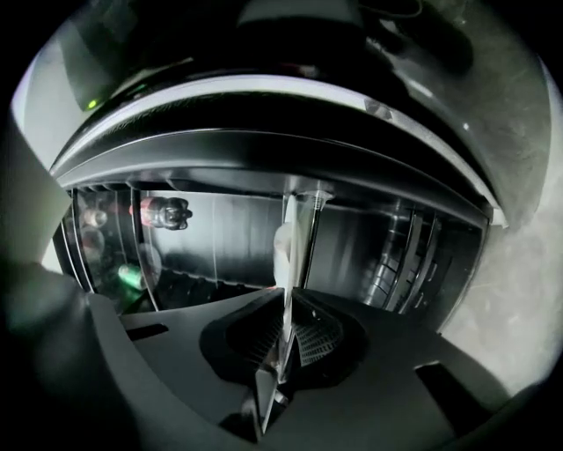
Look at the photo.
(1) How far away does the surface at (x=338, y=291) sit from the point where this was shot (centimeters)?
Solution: The surface at (x=338, y=291) sits 24.8 cm from the camera.
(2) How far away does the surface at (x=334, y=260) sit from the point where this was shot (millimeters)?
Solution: Seen from the camera, the surface at (x=334, y=260) lies at a depth of 234 mm.
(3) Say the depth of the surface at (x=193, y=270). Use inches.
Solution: The distance between the lens and the surface at (x=193, y=270) is 14.4 in.
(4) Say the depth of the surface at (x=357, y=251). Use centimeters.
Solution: Along the camera's viewing axis, the surface at (x=357, y=251) is 23.4 cm out.
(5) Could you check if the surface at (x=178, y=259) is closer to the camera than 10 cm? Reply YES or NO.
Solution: NO.
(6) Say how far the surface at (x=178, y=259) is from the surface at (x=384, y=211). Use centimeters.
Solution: In the real scene, the surface at (x=178, y=259) and the surface at (x=384, y=211) are separated by 57.5 cm, point to point.
